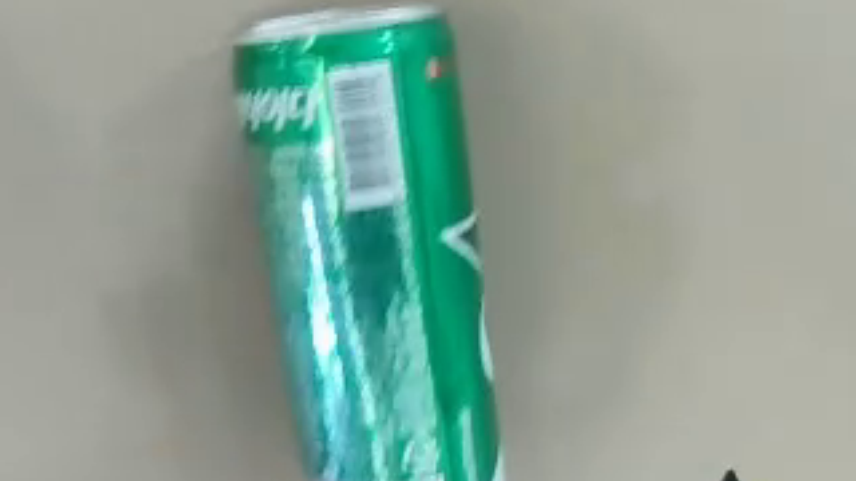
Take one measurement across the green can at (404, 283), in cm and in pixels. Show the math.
True size: about 4.7 cm
Opposite edges: (275, 301), (481, 273)
Apparent size = sqrt((481 - 275)^2 + (301 - 273)^2) = 208 px
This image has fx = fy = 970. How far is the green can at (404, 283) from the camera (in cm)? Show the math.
Depth = focal length * true size / apparent size = 970 * 4.7 / 208 = 21.9 cm
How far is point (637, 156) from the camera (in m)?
0.261
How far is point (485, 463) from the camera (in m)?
0.234
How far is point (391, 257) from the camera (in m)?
0.209
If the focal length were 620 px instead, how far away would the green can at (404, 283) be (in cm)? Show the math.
Depth = focal length * true size / apparent size = 620 * 4.7 / 208 = 14.0 cm
